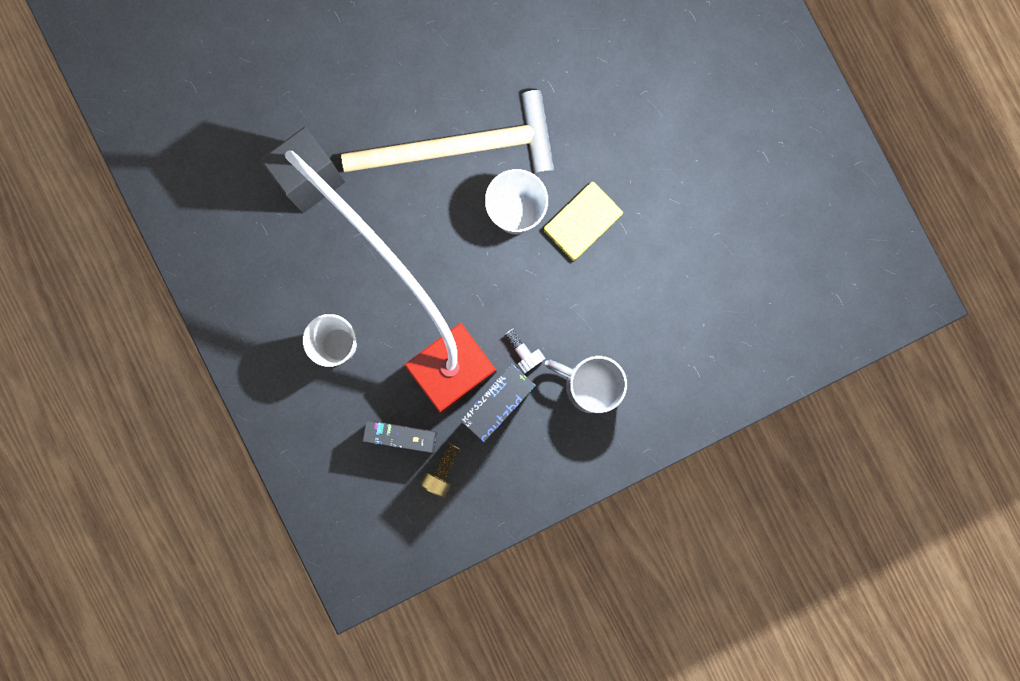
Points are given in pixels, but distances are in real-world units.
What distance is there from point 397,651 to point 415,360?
3.261 feet

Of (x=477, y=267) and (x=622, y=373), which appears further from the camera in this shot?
(x=477, y=267)

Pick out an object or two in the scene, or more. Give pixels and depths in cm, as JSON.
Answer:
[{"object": "cup", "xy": [329, 340], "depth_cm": 182.2}, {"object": "box", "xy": [497, 403], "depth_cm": 164.0}]

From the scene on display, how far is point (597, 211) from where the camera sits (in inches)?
71.17

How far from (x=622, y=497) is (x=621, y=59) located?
3.253ft

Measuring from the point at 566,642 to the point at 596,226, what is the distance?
3.400 feet

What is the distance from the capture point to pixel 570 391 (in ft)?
5.70

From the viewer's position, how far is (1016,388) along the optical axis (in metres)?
2.58

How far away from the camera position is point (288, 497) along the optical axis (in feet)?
5.95

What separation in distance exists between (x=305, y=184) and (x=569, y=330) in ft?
1.32

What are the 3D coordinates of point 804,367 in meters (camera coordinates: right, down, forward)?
(0.398, 0.036, 1.828)

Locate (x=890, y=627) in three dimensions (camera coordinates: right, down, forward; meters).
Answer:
(0.719, 0.542, 2.557)

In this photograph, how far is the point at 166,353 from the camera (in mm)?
2577

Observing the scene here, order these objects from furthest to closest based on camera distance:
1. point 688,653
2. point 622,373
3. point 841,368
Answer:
point 688,653
point 841,368
point 622,373

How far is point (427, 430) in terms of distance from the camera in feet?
5.93

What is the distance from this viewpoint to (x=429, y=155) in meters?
1.82

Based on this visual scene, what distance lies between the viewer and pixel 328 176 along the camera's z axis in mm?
1746
